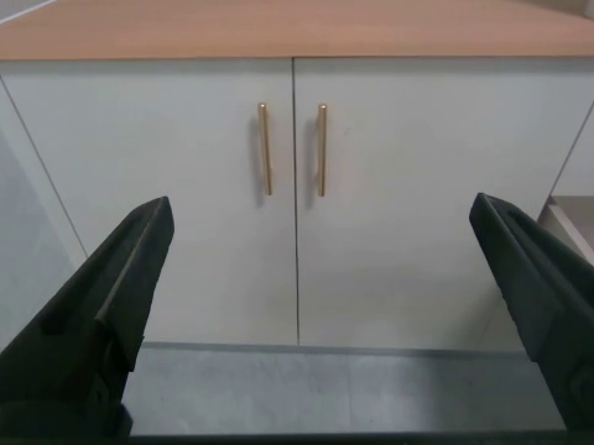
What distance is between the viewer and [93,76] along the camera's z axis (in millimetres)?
539

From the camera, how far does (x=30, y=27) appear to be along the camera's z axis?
58.3cm

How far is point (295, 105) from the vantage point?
55.8 cm

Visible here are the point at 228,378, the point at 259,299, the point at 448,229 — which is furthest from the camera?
the point at 228,378

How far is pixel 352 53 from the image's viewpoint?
0.496m

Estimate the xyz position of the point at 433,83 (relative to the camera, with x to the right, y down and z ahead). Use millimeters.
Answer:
(180, -182, 527)

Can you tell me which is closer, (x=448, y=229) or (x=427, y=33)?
(x=427, y=33)

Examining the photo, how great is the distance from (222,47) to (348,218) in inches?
13.10

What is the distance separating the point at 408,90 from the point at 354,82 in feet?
0.242

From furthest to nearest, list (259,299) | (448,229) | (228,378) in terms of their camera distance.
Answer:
(228,378) → (259,299) → (448,229)

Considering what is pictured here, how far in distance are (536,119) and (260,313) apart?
615 millimetres

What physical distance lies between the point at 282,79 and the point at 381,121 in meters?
0.149

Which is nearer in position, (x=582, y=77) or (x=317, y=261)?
(x=582, y=77)

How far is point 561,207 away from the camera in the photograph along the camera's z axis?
2.245 feet

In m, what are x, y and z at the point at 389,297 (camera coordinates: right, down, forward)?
(0.190, 0.152, 0.820)

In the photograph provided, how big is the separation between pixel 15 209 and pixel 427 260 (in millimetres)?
702

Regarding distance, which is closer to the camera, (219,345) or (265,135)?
(265,135)

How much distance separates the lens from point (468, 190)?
2.095 feet

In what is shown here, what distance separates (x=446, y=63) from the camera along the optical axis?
0.508 meters

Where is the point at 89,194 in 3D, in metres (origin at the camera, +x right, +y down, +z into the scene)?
(-0.344, -0.047, 0.672)

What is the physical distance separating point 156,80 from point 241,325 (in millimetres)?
556

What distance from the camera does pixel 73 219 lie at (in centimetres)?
70.7

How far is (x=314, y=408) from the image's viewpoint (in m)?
0.930
